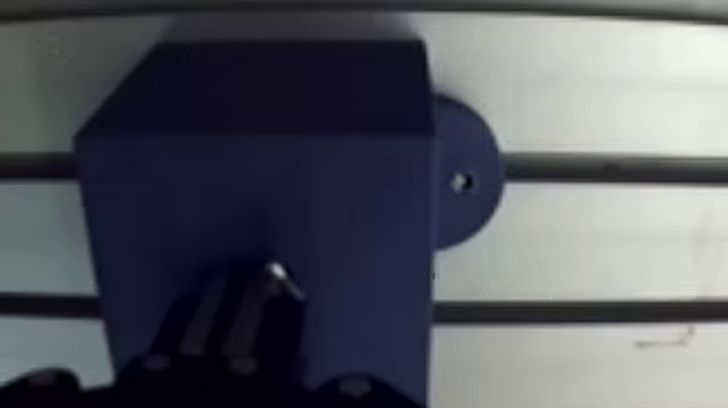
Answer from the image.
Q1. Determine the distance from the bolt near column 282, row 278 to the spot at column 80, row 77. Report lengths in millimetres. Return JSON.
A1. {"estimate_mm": 102}

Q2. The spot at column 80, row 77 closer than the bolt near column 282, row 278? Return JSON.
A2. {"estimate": false}

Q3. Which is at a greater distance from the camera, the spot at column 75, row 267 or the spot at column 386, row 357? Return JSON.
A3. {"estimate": "spot at column 75, row 267"}

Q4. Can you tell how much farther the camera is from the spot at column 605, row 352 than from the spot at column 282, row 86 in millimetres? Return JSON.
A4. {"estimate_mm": 78}

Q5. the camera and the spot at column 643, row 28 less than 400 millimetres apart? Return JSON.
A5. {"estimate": true}

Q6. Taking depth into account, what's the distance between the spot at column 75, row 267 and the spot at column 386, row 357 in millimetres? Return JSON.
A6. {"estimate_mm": 124}

